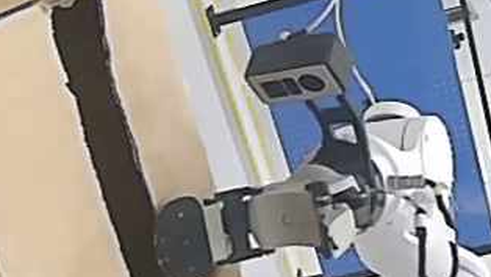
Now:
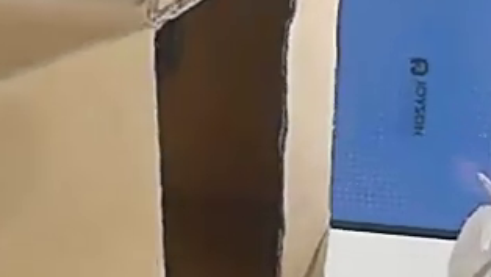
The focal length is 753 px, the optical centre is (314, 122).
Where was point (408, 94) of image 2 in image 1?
hidden
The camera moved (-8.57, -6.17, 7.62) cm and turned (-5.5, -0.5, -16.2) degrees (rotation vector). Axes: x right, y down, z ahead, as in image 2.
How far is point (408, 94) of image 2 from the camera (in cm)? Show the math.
Same point in image 1: hidden, so can't triangulate
Depth by eye ≈ 339.2 cm
